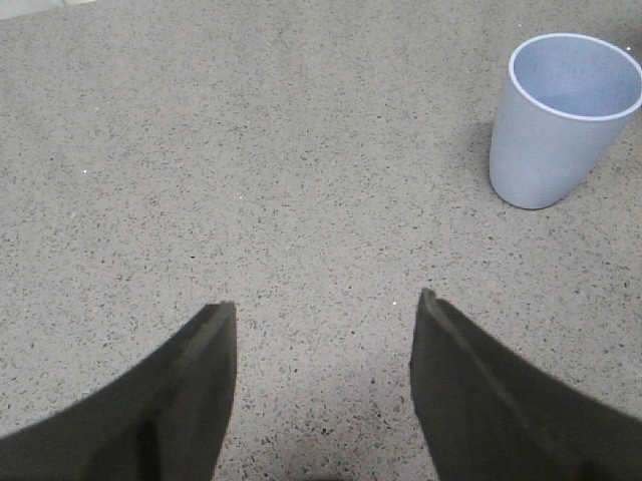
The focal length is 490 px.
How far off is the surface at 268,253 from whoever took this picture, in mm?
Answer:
357 mm
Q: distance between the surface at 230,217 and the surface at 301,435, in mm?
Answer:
166 mm
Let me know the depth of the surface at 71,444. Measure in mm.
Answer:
64 mm
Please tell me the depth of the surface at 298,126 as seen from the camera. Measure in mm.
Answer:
429 mm
